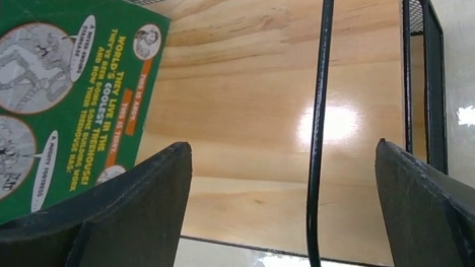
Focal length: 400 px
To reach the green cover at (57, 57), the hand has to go left.
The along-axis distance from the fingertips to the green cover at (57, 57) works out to 5.8 cm.
